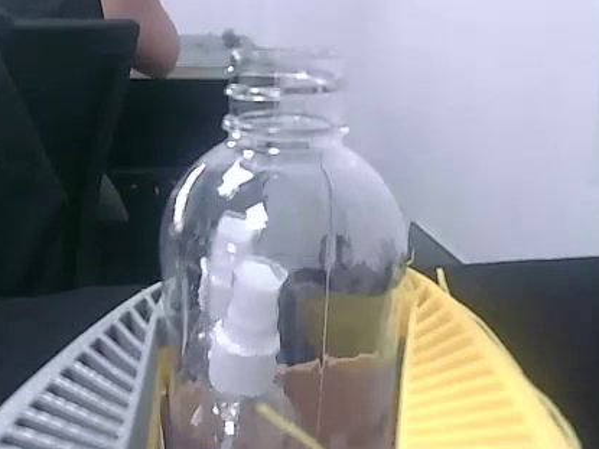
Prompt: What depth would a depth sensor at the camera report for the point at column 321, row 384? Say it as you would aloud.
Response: four inches

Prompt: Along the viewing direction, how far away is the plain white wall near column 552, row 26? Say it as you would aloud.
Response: forty inches

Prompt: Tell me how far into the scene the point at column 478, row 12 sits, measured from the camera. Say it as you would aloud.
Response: forty-seven inches

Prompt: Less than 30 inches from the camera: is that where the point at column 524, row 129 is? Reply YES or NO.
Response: NO

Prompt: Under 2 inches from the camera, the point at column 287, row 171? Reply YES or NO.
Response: NO

